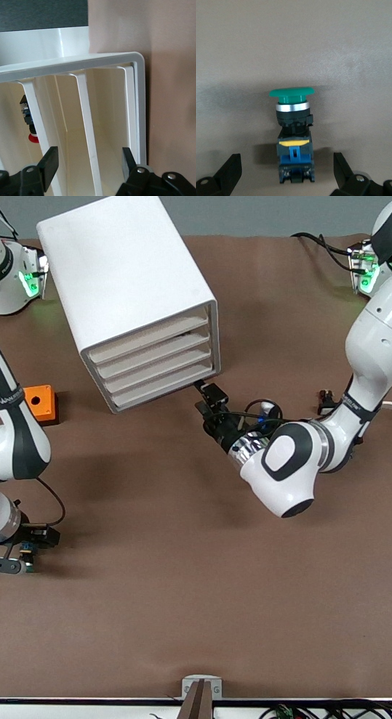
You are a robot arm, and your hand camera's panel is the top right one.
Question: From the camera's point of view, is the point at (x=299, y=29) more than 20 centimetres away? Format: JSON
Answer: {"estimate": false}

Question: How far off is the point at (x=389, y=153) from the button seen at (x=294, y=136)? Report lengths in centimeters. Format: JSON
Answer: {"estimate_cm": 10.4}

Question: From where this photo was taken, how far away is the point at (x=380, y=60)? Report lengths in centimeters. Format: JSON
Answer: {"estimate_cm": 14.9}

Question: How far does the camera sit from the button seen at (x=294, y=136)? Report lengths in centimeters. Format: JSON
Answer: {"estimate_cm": 12.7}

Question: What's the camera depth reading for the point at (x=228, y=152)? Report lengths in centimeters. Format: JSON
Answer: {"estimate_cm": 16.5}

Question: How far is the point at (x=339, y=102) from me, looking through this camera? Report lengths in centimeters. Format: JSON
Answer: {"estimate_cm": 15.5}

Question: What's the range from the camera to the point at (x=250, y=184)? Report lengths in centimeters. Format: JSON
Answer: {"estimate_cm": 16.7}

Question: The point at (x=389, y=153) — depth? Report lengths in centimeters. Format: JSON
Answer: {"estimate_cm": 15.6}

